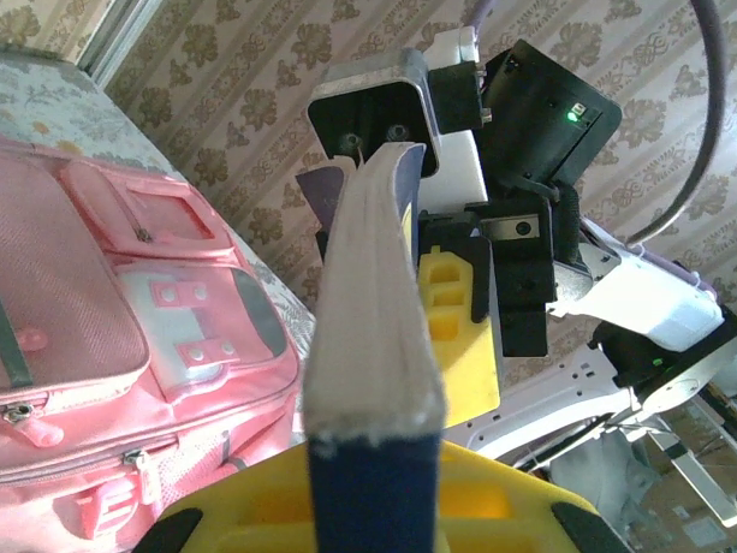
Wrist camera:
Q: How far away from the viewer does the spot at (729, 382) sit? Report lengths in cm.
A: 51.2 cm.
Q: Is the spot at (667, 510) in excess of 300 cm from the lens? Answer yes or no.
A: No.
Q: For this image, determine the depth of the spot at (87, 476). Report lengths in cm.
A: 27.8 cm.
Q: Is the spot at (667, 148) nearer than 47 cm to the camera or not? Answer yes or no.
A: No.
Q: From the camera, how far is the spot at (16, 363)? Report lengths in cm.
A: 24.6 cm.
